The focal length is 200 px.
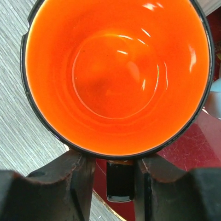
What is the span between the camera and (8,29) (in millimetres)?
173

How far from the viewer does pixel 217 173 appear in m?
0.032

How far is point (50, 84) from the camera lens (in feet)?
0.334

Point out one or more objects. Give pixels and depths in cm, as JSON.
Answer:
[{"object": "orange cup", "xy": [116, 73], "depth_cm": 12.5}]

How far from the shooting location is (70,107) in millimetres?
111

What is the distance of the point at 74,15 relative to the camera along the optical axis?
9.9cm

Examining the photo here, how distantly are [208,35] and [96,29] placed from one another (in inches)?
2.34

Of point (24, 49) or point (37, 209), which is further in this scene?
point (24, 49)

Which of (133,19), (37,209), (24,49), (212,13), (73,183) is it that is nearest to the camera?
(37,209)

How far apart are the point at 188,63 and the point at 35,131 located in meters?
0.142

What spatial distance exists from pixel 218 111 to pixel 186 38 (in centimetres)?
4.0

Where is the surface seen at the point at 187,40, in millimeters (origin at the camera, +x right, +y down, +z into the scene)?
(38, -34, 97)

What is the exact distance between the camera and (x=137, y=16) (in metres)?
0.107

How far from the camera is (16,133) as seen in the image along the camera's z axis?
0.599 feet

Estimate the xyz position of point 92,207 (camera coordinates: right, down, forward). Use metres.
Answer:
(-0.017, 0.093, 0.190)

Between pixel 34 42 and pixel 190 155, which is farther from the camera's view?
pixel 190 155

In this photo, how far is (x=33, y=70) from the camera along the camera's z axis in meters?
0.091

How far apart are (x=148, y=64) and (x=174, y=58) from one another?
0.058ft
